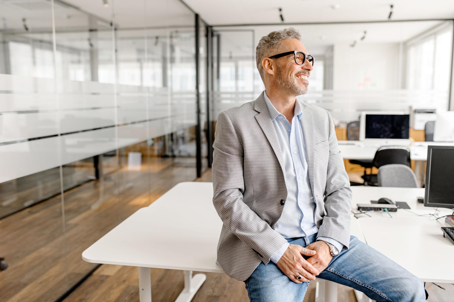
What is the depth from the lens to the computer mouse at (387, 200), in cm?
219.7
